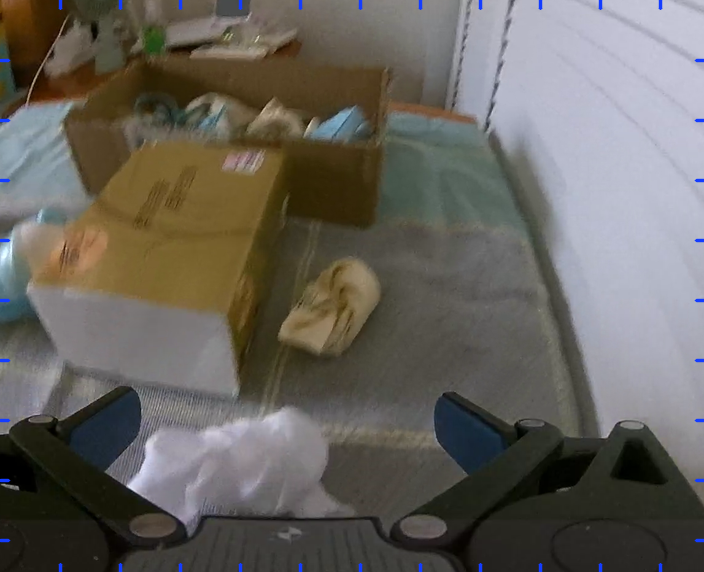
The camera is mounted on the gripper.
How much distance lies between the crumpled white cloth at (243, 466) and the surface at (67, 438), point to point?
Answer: About 7.4 centimetres.
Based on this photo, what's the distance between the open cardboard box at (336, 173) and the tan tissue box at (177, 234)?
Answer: Just about 11.4 centimetres.
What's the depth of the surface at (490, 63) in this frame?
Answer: The camera is 47.4 centimetres from the surface at (490, 63).
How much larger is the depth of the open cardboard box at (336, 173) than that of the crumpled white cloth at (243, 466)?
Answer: Depth difference is 12.4 centimetres.
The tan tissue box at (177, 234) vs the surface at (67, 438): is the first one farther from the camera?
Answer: Yep.
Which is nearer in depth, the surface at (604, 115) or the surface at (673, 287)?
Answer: The nearer one is the surface at (673, 287).
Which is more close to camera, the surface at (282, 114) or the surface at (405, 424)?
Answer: the surface at (405, 424)
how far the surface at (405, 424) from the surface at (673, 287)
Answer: Close to 14.0 centimetres.
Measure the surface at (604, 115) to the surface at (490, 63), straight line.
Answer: approx 28.3 centimetres
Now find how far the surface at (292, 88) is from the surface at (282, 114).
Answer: It's about 5.4 centimetres.
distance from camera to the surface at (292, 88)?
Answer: 36.3 centimetres or so.
